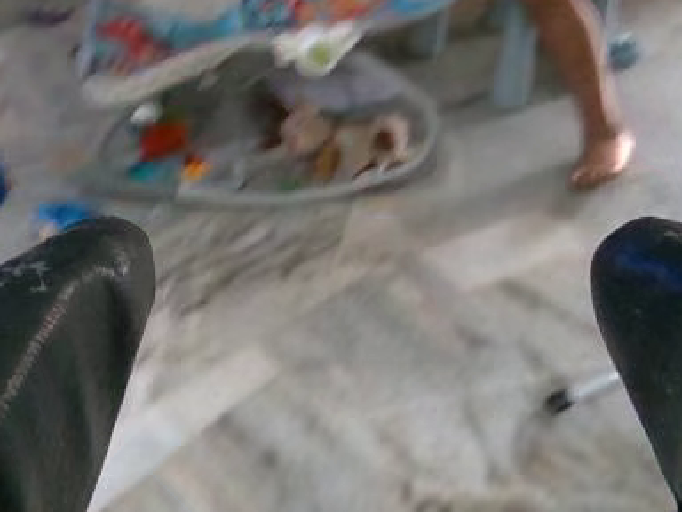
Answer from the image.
<question>Find which of pixel <313, 427> and pixel <251, 208> lies farther from the camera.</question>
<answer>pixel <251, 208></answer>
<question>Is it pixel <370, 452> or pixel <82, 459> that's closer to the camera?</question>
<answer>pixel <82, 459></answer>
<question>I want to know how far pixel <333, 41> is from the camera. Give it in inches.</question>
<answer>43.0</answer>
<question>what depth is pixel <370, 150> at
Give it in inches.</question>
<answer>51.5</answer>
<question>Where along the depth axis is pixel <412, 456>, counting from the camera in inches?</question>
<answer>37.8</answer>
<question>Distance, pixel <370, 452> to pixel <313, 427> in inches?</question>
<answer>3.2</answer>
<question>how far away is pixel <251, 208> from pixel <412, 456>
Give it in inches.</question>
<answer>19.9</answer>
<question>What distance is there between pixel <82, 459> and pixel <370, 150> in inches?</question>
<answer>49.2</answer>
